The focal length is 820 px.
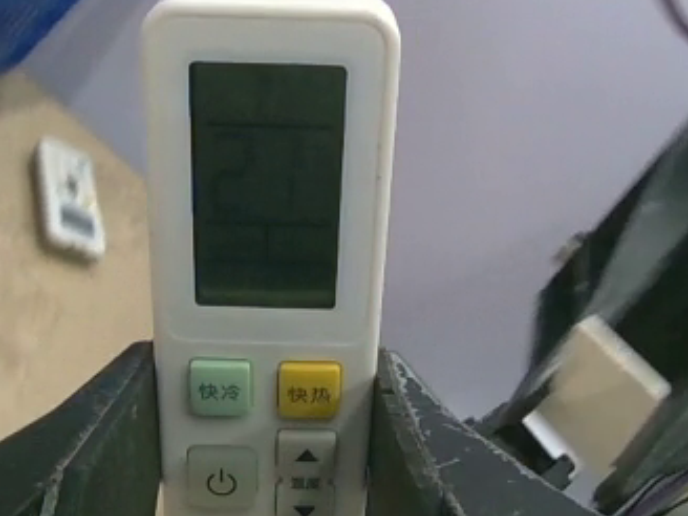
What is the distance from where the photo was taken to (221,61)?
0.359ft

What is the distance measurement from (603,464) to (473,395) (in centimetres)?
67.3

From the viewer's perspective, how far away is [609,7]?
0.73m

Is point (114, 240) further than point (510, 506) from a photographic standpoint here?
Yes

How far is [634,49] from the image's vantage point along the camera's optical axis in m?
0.74

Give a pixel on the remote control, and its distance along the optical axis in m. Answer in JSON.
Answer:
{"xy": [269, 137], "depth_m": 0.115}

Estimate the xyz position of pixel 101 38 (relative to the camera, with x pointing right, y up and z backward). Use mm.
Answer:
(-246, 223, -813)

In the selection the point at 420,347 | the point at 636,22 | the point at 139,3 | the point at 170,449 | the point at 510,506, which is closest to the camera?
the point at 510,506

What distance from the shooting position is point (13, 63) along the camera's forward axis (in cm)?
74.3

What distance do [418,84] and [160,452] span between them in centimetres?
69.2

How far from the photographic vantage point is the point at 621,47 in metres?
0.75

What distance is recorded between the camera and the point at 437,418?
0.11 m

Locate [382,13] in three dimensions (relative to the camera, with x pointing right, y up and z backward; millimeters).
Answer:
(5, 33, -111)

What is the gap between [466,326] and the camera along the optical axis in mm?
857

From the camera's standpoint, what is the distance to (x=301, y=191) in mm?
120

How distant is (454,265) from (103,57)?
0.41 m

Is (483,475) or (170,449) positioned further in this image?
(170,449)
